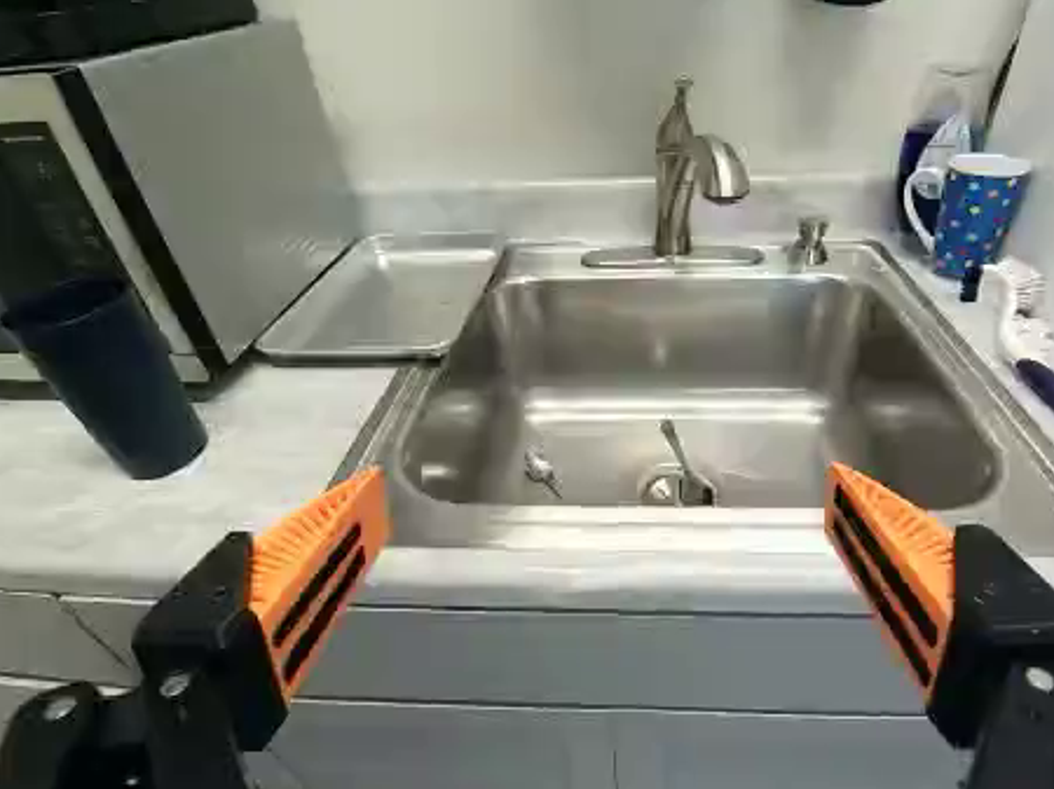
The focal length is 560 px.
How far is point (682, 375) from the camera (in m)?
0.839
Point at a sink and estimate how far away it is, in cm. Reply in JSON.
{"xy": [652, 385], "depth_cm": 84.6}
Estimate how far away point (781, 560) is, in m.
0.404
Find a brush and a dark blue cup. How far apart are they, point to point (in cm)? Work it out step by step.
Brush: pixel (1050, 375), depth ≈ 51.8 cm
Dark blue cup: pixel (108, 385), depth ≈ 43.4 cm
Difference across the image ≈ 80.8 cm
Depth difference = 51.8 - 43.4 = 8.4 cm
Distance = √(difference across the image² + depth difference²) = √(80.8² + 8.4²) = 81.2 cm
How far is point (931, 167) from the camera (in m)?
0.716
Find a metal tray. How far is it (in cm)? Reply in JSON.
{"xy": [387, 296], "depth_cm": 75.1}
